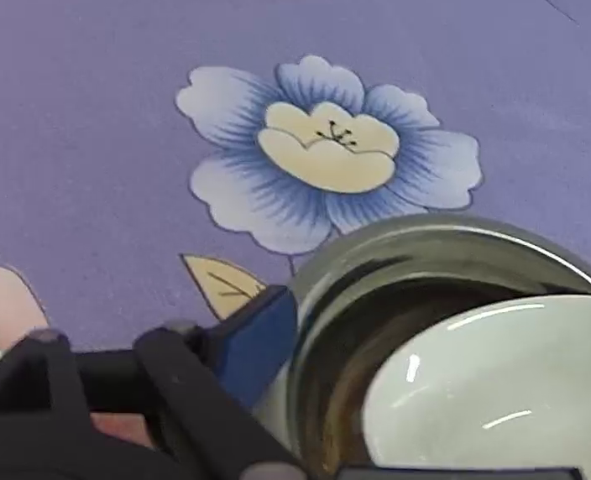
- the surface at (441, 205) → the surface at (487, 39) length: 0.159 m
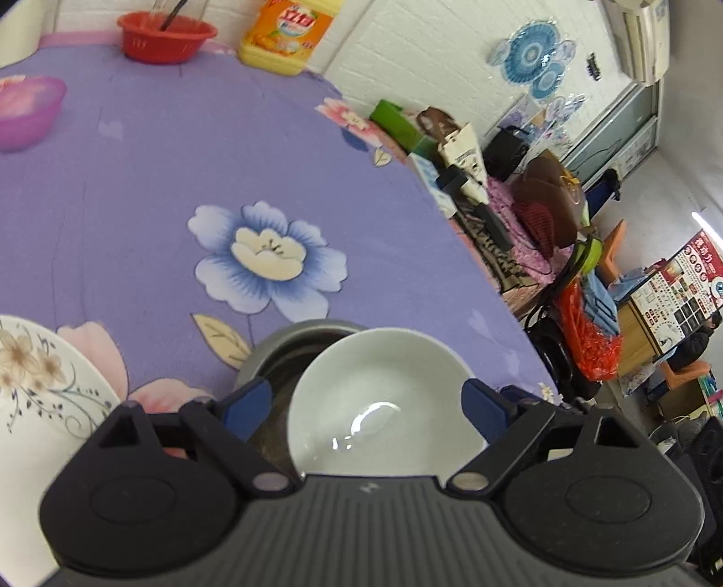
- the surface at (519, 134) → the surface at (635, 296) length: 1.675 m
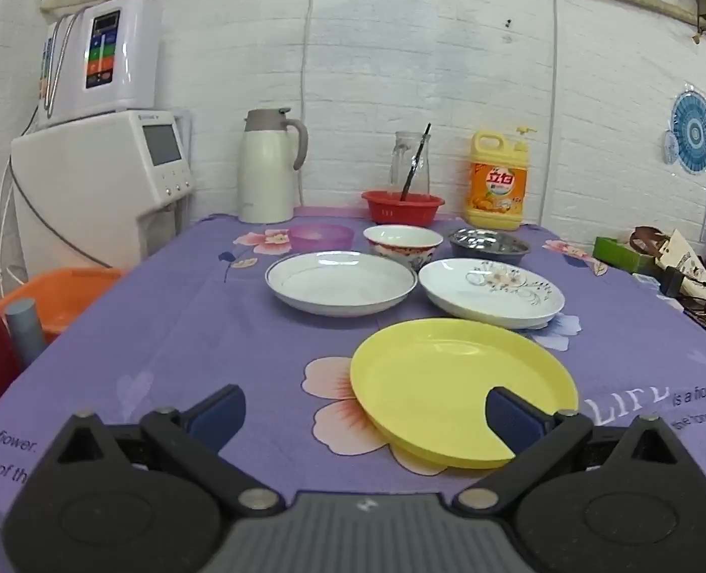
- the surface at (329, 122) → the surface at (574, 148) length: 0.681 m
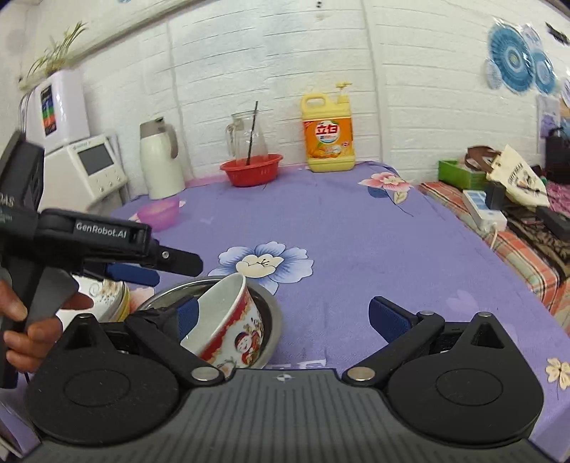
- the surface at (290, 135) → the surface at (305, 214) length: 0.442 m
